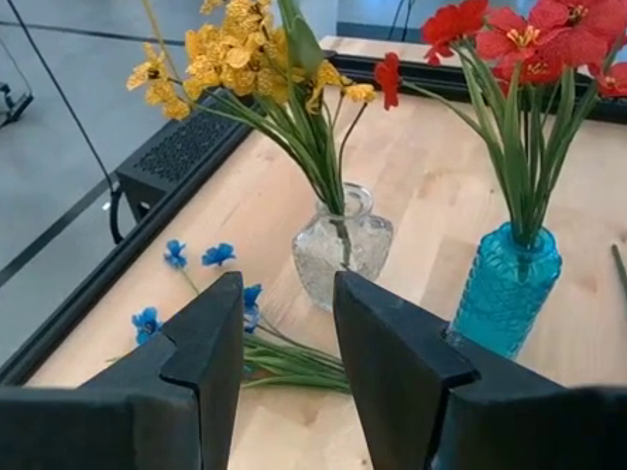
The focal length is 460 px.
Operator: Along the direction of approach, how far does the blue vase located at (x=514, y=274) lie ahead of the tips in centimetres? Reply in plain English.
Robot: That'd be 18.3 centimetres.
Operator: gripper has to go right for the blue vase located at (x=514, y=274)? (yes/no)
Robot: yes
